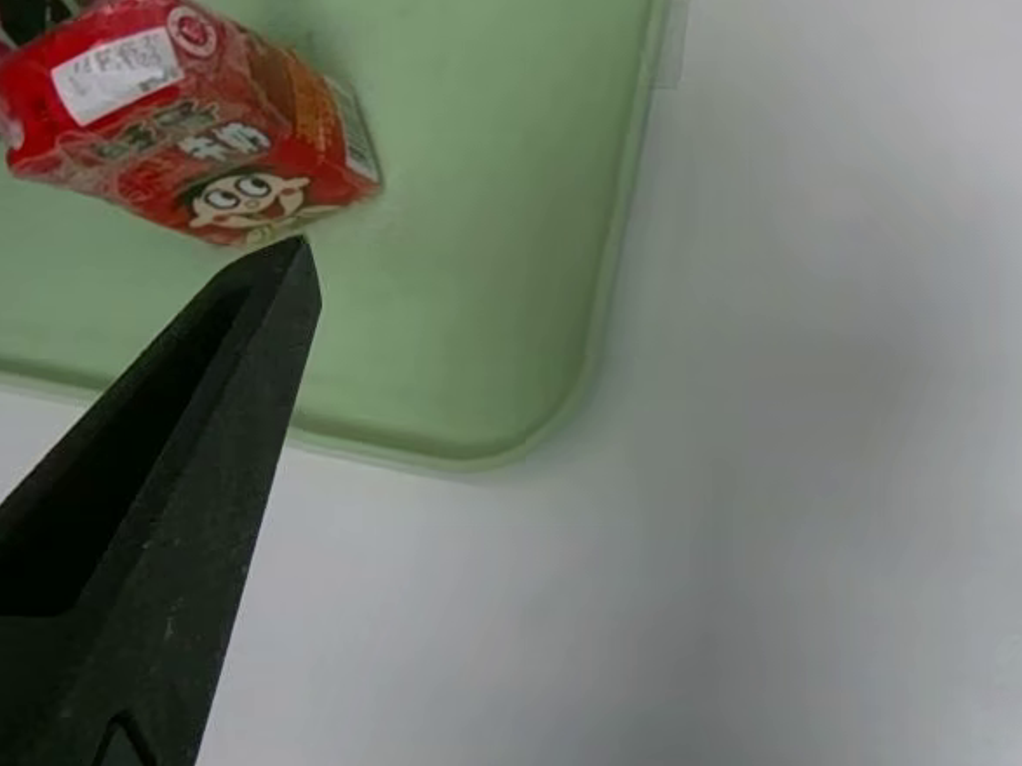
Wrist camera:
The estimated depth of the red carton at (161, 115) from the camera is 239 mm.
